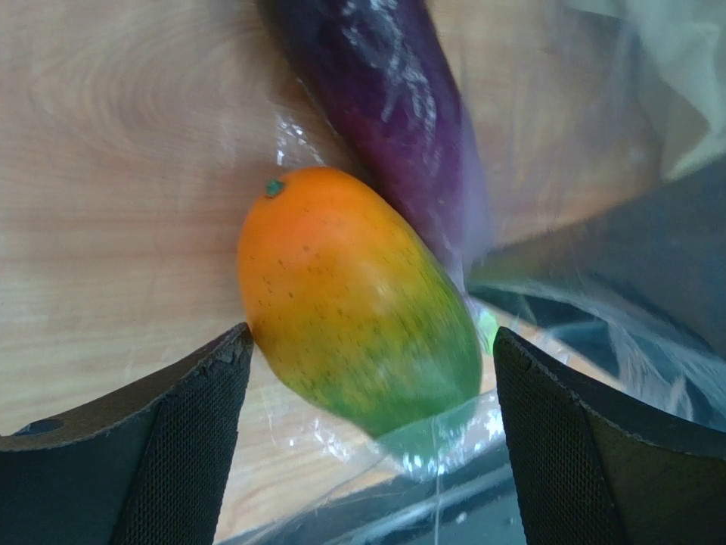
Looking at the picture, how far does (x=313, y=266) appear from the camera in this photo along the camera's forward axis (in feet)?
0.443

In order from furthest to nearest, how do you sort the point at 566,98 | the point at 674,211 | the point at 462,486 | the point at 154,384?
the point at 462,486, the point at 566,98, the point at 674,211, the point at 154,384

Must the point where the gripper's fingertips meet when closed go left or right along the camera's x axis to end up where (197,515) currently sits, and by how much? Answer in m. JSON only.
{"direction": "left", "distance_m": 0.039}

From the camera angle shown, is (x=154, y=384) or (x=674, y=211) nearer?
(x=154, y=384)

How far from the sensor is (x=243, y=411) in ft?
0.613

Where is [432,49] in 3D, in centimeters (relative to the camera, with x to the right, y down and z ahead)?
(2.2, -7.0, 15.3)

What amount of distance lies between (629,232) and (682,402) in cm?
5.2

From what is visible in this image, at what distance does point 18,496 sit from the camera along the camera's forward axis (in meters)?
0.053

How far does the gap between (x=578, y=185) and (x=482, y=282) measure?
137 millimetres

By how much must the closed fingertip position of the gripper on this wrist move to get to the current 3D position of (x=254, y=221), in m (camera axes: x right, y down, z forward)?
(-0.034, -0.035, -0.005)

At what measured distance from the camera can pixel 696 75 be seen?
20.0cm

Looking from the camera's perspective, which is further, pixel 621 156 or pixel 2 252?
pixel 621 156

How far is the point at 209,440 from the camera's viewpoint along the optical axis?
0.113m

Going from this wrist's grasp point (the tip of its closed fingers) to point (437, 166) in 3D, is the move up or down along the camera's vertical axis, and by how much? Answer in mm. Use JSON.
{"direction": "up", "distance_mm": 55}

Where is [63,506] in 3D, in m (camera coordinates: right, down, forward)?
(-0.037, 0.029, 0.061)

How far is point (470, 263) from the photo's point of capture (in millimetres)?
177

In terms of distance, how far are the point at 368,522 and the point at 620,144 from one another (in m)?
0.239

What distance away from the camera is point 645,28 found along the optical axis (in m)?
0.190

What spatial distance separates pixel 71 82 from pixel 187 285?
0.068 meters

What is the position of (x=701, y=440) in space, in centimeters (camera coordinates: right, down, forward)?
(5.0, 2.5, 7.1)

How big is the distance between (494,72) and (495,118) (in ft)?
0.064

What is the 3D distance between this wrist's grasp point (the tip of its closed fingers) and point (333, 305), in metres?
0.021

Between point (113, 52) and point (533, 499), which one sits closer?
point (533, 499)

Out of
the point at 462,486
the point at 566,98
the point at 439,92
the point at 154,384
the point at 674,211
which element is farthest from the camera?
the point at 462,486

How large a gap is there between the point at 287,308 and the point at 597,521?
0.089 meters

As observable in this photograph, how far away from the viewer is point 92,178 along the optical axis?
0.146 m

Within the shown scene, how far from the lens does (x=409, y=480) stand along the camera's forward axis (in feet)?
0.789
